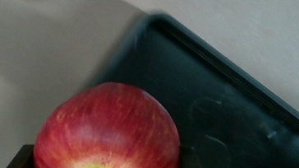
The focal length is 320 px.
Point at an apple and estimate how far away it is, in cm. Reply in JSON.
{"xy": [107, 162], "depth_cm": 12.8}
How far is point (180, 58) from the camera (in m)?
0.321
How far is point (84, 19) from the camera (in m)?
0.308
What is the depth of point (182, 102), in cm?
33.1
